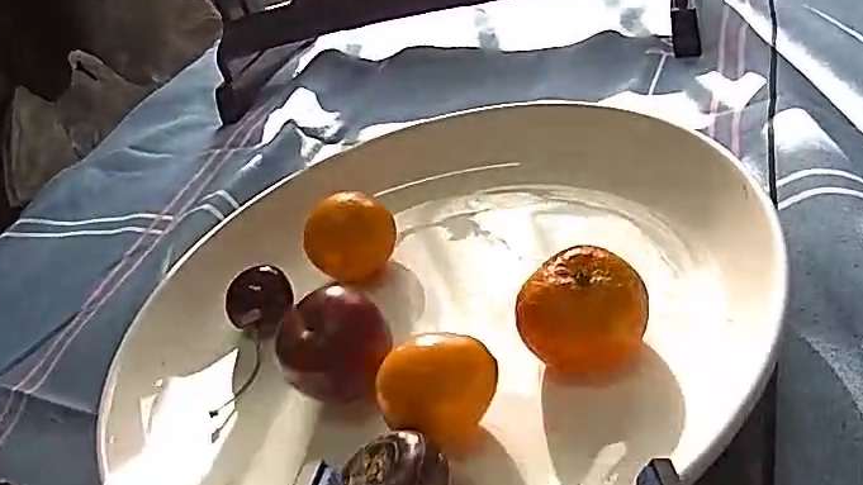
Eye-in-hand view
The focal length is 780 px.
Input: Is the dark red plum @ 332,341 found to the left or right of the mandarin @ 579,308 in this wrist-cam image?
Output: left
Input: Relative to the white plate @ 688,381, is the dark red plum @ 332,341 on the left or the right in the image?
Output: left
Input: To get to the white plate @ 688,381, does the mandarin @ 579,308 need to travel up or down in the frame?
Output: down
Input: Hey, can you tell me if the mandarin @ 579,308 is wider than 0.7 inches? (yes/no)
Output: yes
